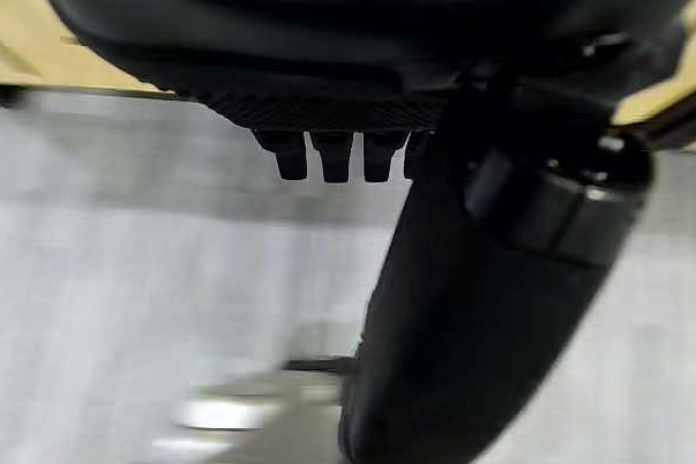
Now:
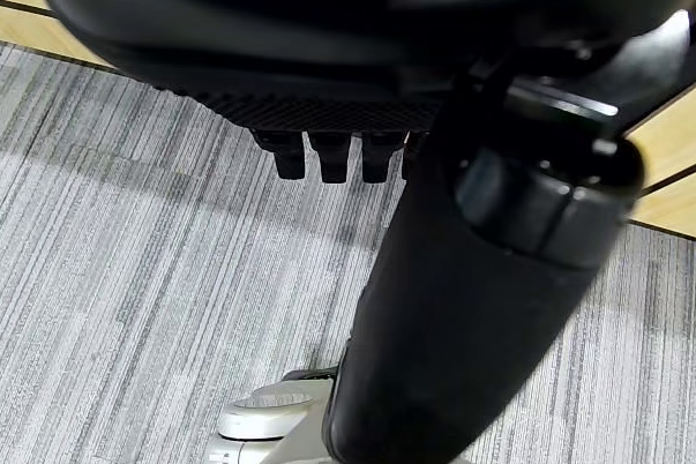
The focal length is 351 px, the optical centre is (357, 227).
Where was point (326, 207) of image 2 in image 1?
hidden
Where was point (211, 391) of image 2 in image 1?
hidden
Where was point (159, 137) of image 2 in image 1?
hidden
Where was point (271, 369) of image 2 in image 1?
hidden
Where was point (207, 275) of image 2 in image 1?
hidden
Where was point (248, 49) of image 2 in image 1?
on the gripper
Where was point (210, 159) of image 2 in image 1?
hidden
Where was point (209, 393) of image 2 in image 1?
hidden
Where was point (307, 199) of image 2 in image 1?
hidden
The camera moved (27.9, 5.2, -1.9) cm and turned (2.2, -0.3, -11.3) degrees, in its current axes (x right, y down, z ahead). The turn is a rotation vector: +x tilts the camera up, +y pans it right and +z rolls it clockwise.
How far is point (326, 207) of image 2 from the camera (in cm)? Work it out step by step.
Same point in image 1: hidden, so can't triangulate
Depth ≈ 67.2 cm
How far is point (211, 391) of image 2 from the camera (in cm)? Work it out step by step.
Same point in image 1: hidden, so can't triangulate
Depth ≈ 58.6 cm
